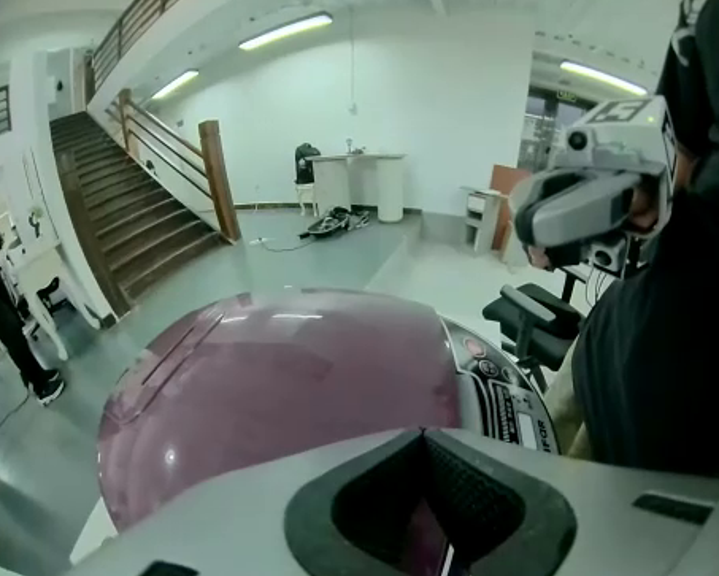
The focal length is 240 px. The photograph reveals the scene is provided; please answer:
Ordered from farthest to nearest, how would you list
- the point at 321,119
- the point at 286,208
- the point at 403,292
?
the point at 286,208 > the point at 321,119 > the point at 403,292

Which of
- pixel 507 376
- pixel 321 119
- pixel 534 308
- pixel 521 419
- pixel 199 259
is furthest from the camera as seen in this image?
pixel 321 119

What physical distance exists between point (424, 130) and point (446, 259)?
1515 mm

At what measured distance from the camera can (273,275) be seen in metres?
1.891

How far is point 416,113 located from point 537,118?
3.125 m

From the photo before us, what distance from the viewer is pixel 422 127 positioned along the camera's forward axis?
7.958 ft

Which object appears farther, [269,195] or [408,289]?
[269,195]

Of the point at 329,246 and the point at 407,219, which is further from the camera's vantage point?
the point at 407,219

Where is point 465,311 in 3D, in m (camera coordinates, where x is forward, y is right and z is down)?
(1.700, 0.810, 0.176)

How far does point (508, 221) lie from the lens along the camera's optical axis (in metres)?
2.337

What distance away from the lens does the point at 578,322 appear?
861 millimetres

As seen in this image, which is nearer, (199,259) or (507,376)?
(507,376)

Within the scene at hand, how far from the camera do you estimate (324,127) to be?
2.854m

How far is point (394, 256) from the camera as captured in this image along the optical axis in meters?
2.033

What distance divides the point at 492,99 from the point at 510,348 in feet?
8.515

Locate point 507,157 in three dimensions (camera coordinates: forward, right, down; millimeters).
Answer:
(2204, 1564, -1525)

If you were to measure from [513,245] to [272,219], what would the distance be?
2.962 metres

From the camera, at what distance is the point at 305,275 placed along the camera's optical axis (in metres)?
1.833

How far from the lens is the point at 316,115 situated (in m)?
2.806

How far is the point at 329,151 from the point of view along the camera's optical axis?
2990 millimetres

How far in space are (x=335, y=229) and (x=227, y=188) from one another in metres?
1.264

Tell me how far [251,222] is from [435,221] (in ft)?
7.847

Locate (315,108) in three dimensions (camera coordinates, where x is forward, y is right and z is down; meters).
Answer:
(2.768, -0.651, -2.266)
